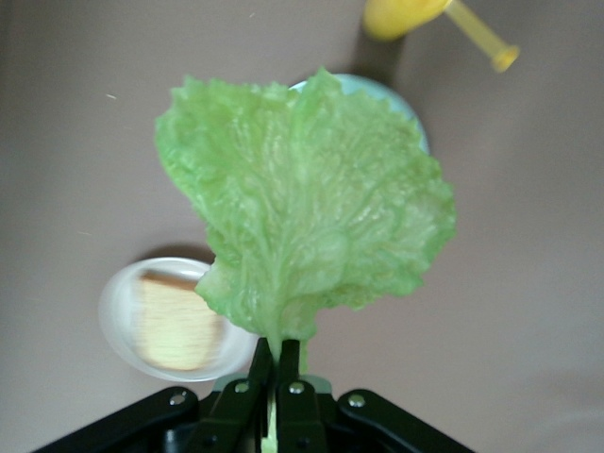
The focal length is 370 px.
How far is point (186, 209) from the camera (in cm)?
44.1
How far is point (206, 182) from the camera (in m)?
0.117
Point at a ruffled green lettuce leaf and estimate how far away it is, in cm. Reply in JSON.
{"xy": [302, 217], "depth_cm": 12.5}
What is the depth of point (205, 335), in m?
0.473
